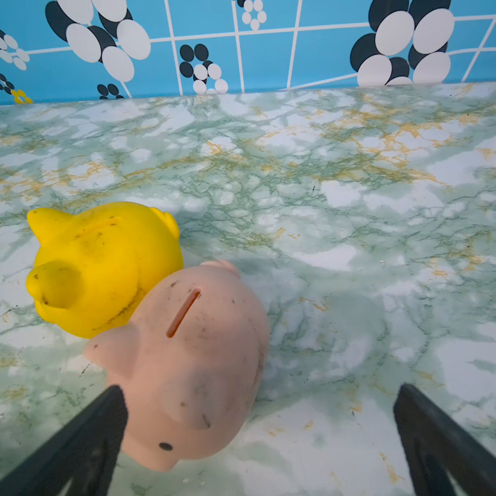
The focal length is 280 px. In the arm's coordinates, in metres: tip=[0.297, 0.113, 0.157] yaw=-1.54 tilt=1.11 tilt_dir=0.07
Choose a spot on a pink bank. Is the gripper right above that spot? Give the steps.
Pink bank: pixel (197, 356)
Going straight down, the gripper lands at: (270, 437)
Offset right in the picture ≈ -0.035 m
Offset up in the picture ≈ 0.028 m
Picture right, in the arm's axes = (cos(yaw), sin(yaw)) = (cos(-1.54), sin(-1.54)) = (0.031, -1.000)
Picture up, in the arm's axes = (-sin(yaw), cos(yaw)) = (1.000, 0.031)
Move = offset right × picture right + offset up × picture up = -0.035 × (0.031, -1.000) + 0.028 × (1.000, 0.031) = (0.027, 0.036) m
Target = tip + move = (0.297, 0.113) + (0.027, 0.036) = (0.324, 0.149) m
Distance to move = √(0.027² + 0.036²) = 0.045 m
Lined up (within 0.02 m)? 0.045 ≥ 0.02, so no
